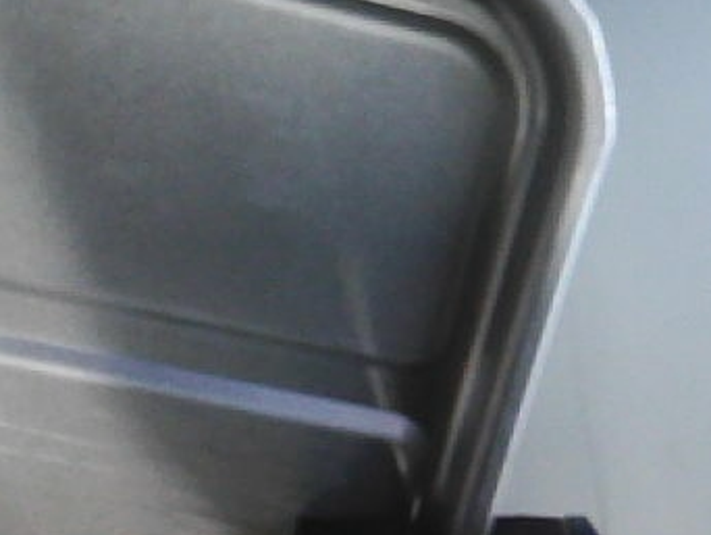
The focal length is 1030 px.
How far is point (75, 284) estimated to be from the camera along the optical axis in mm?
113

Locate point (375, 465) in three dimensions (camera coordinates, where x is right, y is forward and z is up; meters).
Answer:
(0.002, 0.113, -0.022)

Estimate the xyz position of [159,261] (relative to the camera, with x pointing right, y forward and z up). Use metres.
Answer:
(-0.021, 0.111, 0.001)

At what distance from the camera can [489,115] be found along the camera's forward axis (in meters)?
0.100

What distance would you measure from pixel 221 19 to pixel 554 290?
0.041 meters

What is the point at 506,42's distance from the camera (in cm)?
9.5

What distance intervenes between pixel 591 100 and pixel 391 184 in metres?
0.022

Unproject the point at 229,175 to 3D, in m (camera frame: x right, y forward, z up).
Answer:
(-0.013, 0.106, 0.009)

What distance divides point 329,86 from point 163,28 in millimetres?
16

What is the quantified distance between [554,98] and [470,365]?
0.097 ft

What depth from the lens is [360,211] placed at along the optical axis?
10.6 cm

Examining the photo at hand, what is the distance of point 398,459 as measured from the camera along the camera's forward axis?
4.42 inches

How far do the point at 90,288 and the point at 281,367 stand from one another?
0.022m

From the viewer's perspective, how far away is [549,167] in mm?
98

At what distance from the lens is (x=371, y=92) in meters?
0.100

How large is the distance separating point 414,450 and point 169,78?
4.7cm

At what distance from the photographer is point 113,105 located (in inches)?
4.10

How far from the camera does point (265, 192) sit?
0.106 meters
